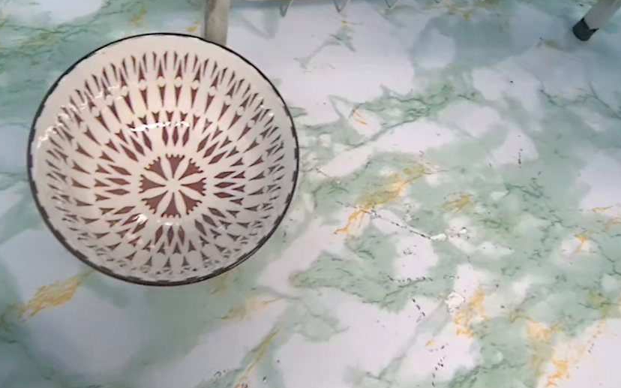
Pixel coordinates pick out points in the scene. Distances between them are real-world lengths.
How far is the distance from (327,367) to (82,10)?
0.799 ft

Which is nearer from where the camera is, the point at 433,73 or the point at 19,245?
the point at 19,245

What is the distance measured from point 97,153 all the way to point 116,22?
0.101m

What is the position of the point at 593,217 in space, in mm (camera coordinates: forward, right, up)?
(345, 194, -14)

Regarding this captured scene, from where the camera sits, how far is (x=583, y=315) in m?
0.314

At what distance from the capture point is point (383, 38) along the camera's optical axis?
35.7 cm

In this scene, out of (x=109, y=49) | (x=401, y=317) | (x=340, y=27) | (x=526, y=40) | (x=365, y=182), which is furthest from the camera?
(x=526, y=40)

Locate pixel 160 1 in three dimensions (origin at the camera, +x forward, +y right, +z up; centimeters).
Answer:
(32.1, -9.6, 11.7)

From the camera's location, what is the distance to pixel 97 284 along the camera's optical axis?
9.91 inches

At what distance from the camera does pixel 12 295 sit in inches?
9.48

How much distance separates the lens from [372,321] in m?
0.278

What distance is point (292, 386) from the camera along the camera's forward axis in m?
0.256

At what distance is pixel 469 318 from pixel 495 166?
0.102 m

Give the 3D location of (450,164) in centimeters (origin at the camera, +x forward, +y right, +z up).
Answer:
(33.1, 9.3, 1.9)

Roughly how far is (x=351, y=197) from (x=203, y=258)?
103 millimetres

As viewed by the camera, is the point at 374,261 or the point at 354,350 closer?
the point at 354,350

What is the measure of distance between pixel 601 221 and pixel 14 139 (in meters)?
0.367

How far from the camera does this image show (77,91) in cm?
23.1

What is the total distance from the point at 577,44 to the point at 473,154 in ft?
0.515

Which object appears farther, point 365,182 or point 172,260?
point 365,182

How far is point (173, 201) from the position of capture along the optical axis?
0.262 metres

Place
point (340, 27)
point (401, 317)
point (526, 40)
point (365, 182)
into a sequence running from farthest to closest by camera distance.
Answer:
1. point (526, 40)
2. point (340, 27)
3. point (365, 182)
4. point (401, 317)

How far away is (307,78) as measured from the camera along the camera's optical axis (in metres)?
0.329
